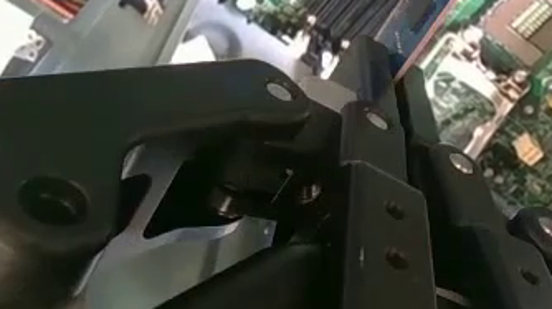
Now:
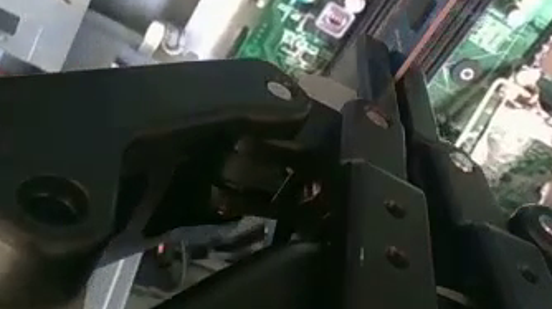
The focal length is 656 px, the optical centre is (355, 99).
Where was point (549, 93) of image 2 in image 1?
[488, 51]
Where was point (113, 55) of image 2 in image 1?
out of view
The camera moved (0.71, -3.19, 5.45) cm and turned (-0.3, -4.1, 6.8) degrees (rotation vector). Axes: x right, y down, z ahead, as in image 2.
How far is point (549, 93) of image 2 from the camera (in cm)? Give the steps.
Same point in image 1: (488, 51)
Lens distortion: small
Corrected for the turn = (488, 51) rotated by (0.3, 4.1, -6.8) degrees = (531, 28)
Disparity in y = 28 - 93 = -65 px
Pixels from centre = 28 - 99 = -71 px
Depth = (focal length * move down - pixels from centre * move ahead) / disparity = (656 * (-3.19) - (-71) * 5.45) / (-65) = (-2092.64 - (-386.95)) / (-65) = -1705.69 / (-65) = 26.2 cm
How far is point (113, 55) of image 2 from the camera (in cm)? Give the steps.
Same point in image 1: out of view, so can't triangulate
Depth: about 23.1 cm
